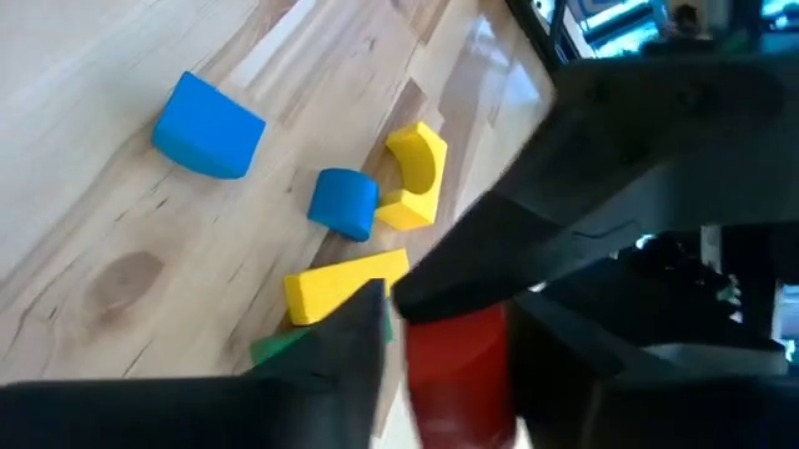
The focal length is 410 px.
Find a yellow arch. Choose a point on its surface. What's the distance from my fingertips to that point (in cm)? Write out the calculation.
Where the fingertips would meet: pixel (446, 294), depth ≈ 10.9 cm
Yellow arch: pixel (408, 205), depth ≈ 23.5 cm
Ahead = object depth − fingertip depth = 23.5 − 10.9 = 12.6 cm
Right of the fingertips ≈ -1.0 cm
Down from the fingertips ≈ -3.0 cm
Distance = √(ahead² + right² + down²) = √(12.6² + (-1.0)² + (-3.0)²) = 13.0 cm
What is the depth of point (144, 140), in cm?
16.9
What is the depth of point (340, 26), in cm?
26.2
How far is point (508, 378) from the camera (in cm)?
8.2
